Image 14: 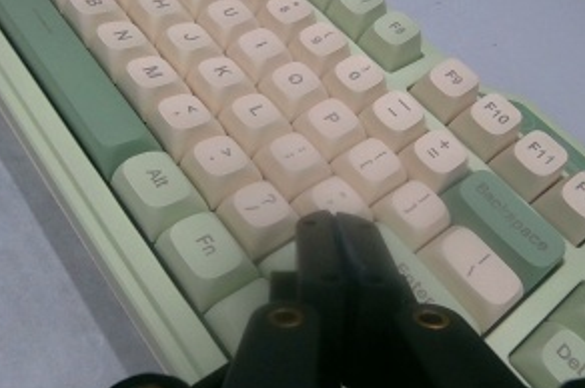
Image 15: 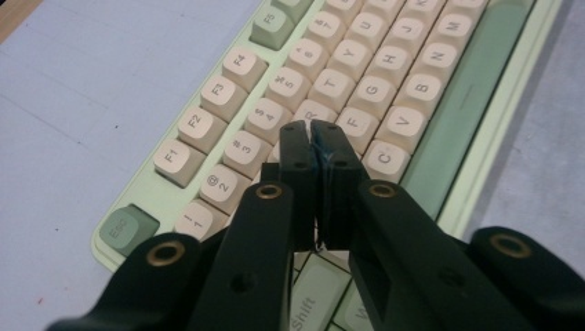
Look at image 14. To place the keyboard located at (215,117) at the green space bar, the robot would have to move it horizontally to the left in the image.
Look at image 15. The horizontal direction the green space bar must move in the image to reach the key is left.
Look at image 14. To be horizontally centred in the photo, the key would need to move right.
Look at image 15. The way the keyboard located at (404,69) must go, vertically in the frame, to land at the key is down.
